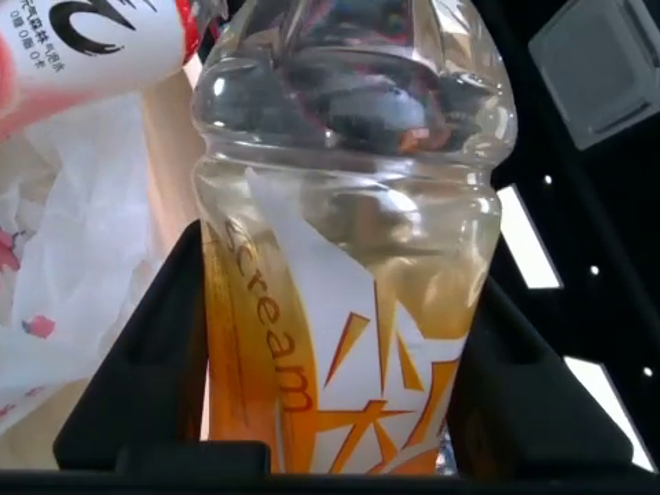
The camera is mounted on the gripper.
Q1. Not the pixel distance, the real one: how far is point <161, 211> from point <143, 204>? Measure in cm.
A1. 15.5

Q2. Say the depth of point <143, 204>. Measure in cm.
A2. 35.7

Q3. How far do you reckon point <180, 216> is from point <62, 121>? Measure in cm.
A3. 19.7

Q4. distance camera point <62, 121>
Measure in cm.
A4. 31.5

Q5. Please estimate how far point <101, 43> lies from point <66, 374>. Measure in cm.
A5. 16.3

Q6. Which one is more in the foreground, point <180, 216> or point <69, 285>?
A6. point <69, 285>

